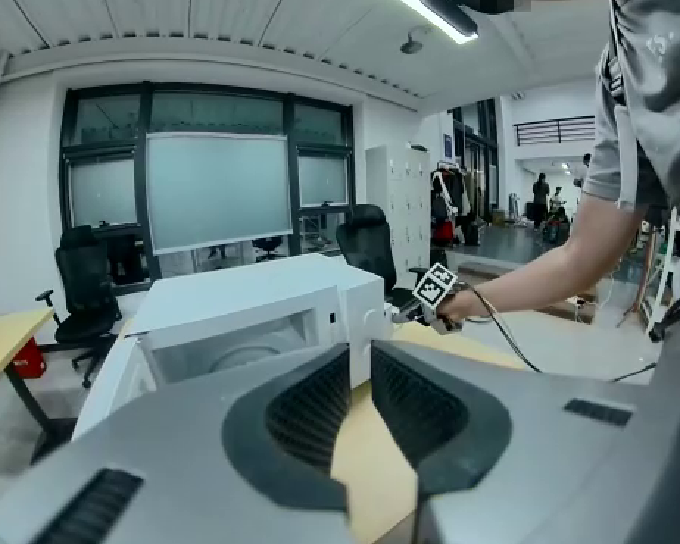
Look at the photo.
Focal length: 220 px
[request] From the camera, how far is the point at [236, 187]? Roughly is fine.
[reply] 237 centimetres
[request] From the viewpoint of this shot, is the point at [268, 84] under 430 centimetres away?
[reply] yes
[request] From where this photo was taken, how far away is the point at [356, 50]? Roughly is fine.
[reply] 174 centimetres
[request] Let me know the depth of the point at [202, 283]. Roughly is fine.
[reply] 48 centimetres
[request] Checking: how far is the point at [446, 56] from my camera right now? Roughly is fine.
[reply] 168 centimetres
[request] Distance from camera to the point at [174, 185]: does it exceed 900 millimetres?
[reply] yes
